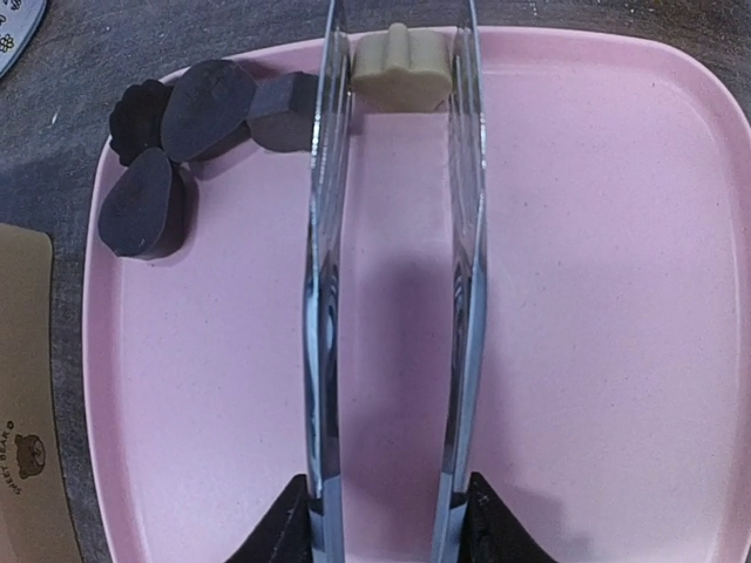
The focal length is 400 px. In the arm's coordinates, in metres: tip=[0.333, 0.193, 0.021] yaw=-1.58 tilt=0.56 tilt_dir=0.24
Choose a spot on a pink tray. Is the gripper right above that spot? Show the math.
Pink tray: pixel (614, 436)
Going straight down, the gripper lands at: (392, 479)
Error right in the image: about 0.063 m
Error up in the image: about 0.009 m
Image right, in the arm's axes = (cos(yaw), sin(yaw)) = (cos(-1.58), sin(-1.58)) = (-0.009, -1.000)
Image up, in the arm's axes = (-sin(yaw), cos(yaw)) = (1.000, -0.009)
Move = error right * image right + error up * image up = 0.063 * (-0.009, -1.000) + 0.009 * (1.000, -0.009) = (0.008, -0.063) m
Target = tip + move = (0.333, 0.193) + (0.008, -0.063) = (0.341, 0.130) m
Distance to move = sqrt(0.008^2 + (-0.063)^2) = 0.064 m
Lined up (within 0.02 m)? 0.064 >= 0.02, so no
